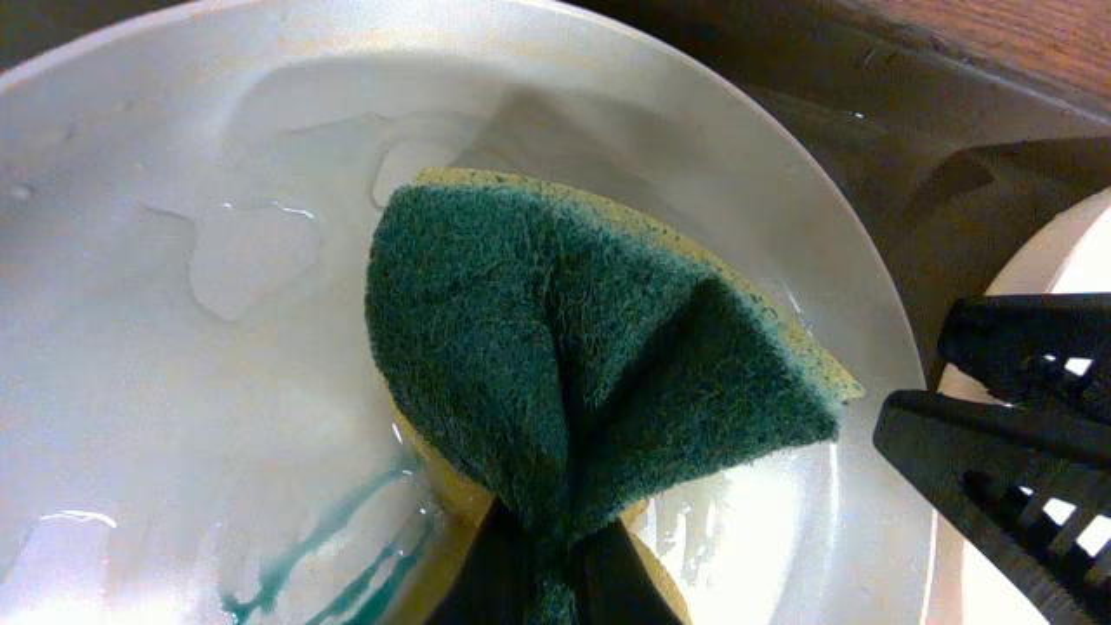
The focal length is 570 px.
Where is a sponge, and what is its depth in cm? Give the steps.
Pixel: (599, 370)
Edges: (427, 440), (706, 251)
Span in the image = √((706 - 427)² + (440 - 251)²) = 337 px
True span ≈ 4.7 cm
Distance from the camera = focal length · true span / span in the image = 570 · 4.7 / 337 = 7.9 cm
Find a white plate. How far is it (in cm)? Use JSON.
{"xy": [221, 129], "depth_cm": 9.0}
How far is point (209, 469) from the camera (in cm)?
9.2
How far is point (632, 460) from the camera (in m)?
0.07
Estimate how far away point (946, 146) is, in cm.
14.4
